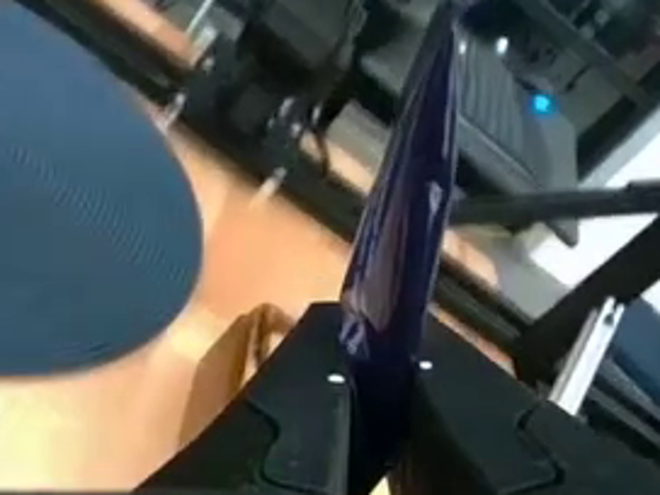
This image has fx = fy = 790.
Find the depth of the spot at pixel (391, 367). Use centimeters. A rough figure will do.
9 centimeters
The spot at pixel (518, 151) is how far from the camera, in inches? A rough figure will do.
41 inches
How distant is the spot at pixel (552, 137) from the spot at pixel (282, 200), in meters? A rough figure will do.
0.68 meters
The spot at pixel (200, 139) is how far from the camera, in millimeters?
676 millimeters
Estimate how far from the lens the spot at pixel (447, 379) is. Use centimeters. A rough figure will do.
8 centimeters
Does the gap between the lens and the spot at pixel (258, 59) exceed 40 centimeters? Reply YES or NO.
YES
